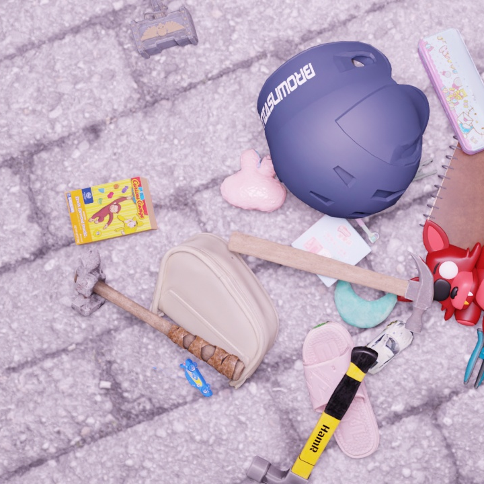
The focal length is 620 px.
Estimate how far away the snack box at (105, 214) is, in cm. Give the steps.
Edges: (70, 218), (151, 201)
True size ≈ 14.0 cm
Apparent size = sqrt((151 - 70)^2 + (218 - 201)^2) = 83 px
Depth = focal length * true size / apparent size = 620 * 14.0 / 83 = 104.6 cm
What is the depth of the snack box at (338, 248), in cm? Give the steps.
Edges: (319, 278), (364, 239)
True size ≈ 9.8 cm
Apparent size = sqrt((364 - 319)^2 + (278 - 239)^2) = 60 px
Depth = focal length * true size / apparent size = 620 * 9.8 / 60 = 101.3 cm
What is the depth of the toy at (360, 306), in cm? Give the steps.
Edges: (334, 293), (393, 309)
True size ≈ 10.3 cm
Apparent size = sqrt((393 - 334)^2 + (309 - 293)^2) = 61 px
Depth = focal length * true size / apparent size = 620 * 10.3 / 61 = 104.7 cm
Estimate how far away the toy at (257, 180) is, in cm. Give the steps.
Edges: (220, 189), (286, 189)
True size ≈ 11.0 cm
Apparent size = 286 - 220 = 66 px
Depth = focal length * true size / apparent size = 620 * 11.0 / 66 = 103.3 cm
